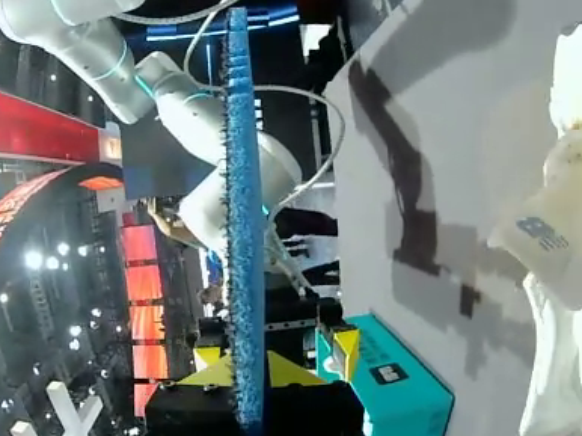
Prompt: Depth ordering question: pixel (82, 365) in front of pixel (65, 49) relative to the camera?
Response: No

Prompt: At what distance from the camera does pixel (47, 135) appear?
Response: Roughly 4.01 meters

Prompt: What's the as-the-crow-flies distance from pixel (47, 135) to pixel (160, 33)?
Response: Roughly 3.66 meters

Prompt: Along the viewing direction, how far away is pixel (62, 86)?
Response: Roughly 4.94 meters

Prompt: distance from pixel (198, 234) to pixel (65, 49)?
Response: Roughly 0.33 meters

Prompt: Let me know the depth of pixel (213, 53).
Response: Roughly 2.12 meters

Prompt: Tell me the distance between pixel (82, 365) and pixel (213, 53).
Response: Roughly 6.40 meters

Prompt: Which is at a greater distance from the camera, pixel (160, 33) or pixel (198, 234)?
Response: Pixel (160, 33)

